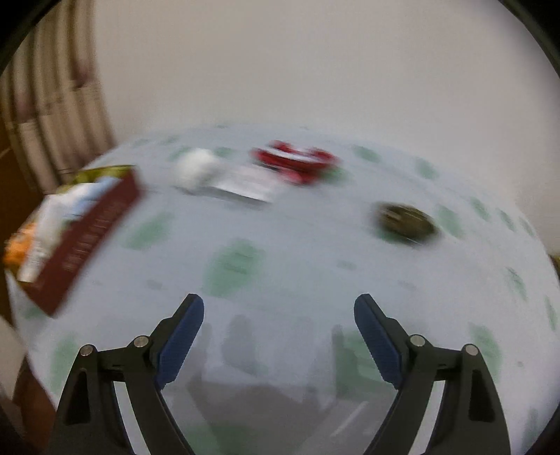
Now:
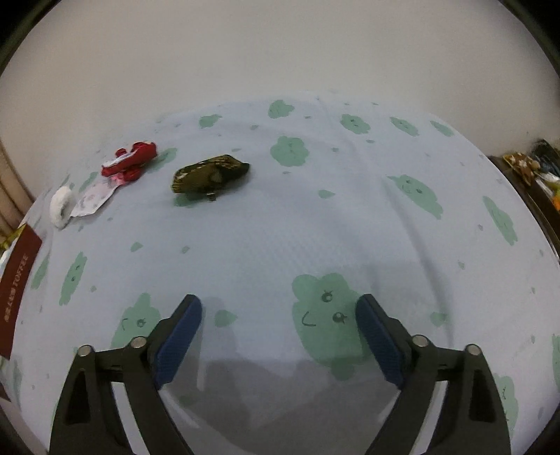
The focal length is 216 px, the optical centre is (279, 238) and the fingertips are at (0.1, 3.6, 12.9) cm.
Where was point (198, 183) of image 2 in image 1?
[408, 228]
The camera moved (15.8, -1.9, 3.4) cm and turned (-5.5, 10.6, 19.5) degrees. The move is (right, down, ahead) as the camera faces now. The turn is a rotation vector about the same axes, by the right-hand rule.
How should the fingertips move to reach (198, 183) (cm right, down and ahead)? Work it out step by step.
Match in image 1: (408, 228)
Lens distortion: too large to triangulate
Estimated depth ≈ 17.5 cm
Right of the camera ≈ -7.0 cm
Down from the camera ≈ -4.8 cm
From the fingertips = (right, down, depth) − fingertips = (-7.0, -4.8, 17.5) − (0.1, 3.6, 12.9) = (-7.1, -8.4, 4.6) cm
Is that point where the fingertips would close? no
